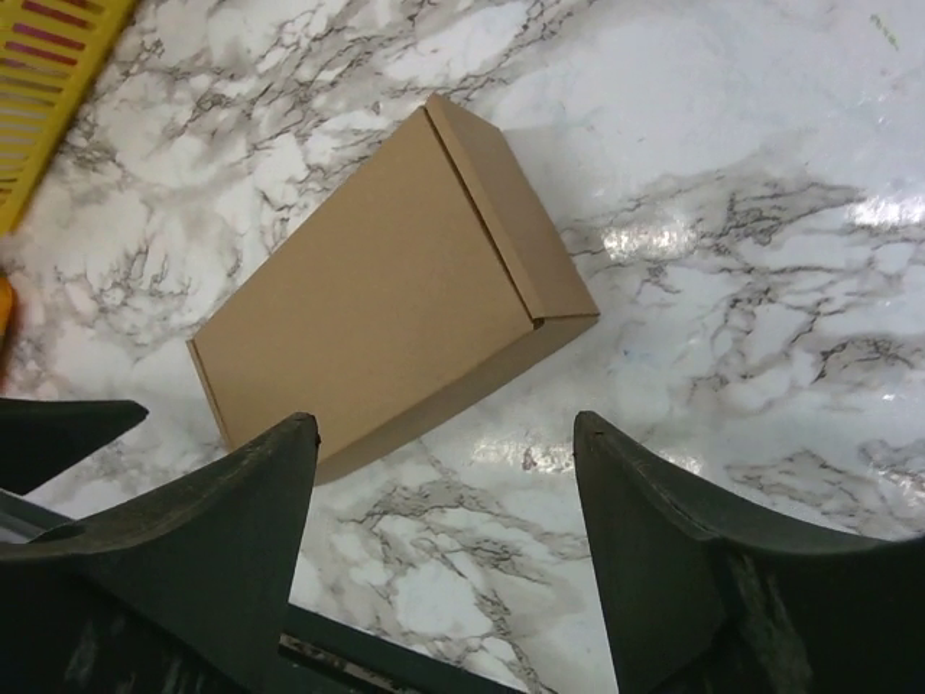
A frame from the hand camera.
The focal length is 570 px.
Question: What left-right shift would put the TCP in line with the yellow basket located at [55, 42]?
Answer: It's 0.262 metres left.

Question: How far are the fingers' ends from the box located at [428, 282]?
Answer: I estimate 0.070 metres.

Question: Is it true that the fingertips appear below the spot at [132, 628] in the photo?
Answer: No.

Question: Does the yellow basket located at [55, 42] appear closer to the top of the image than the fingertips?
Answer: Yes.

